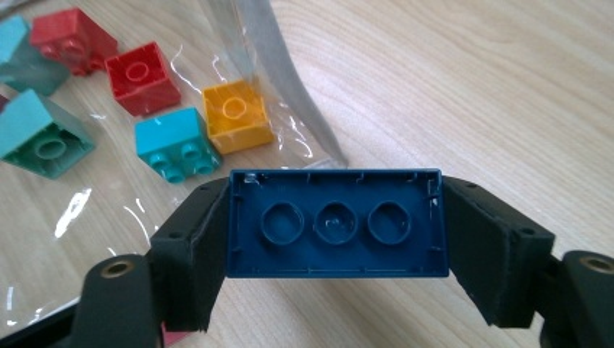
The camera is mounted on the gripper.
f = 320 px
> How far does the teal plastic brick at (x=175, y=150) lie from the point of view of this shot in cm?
about 15.2 cm
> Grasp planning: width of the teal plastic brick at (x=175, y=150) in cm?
about 3.3 cm
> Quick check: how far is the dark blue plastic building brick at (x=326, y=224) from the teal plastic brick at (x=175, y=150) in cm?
about 9.7 cm
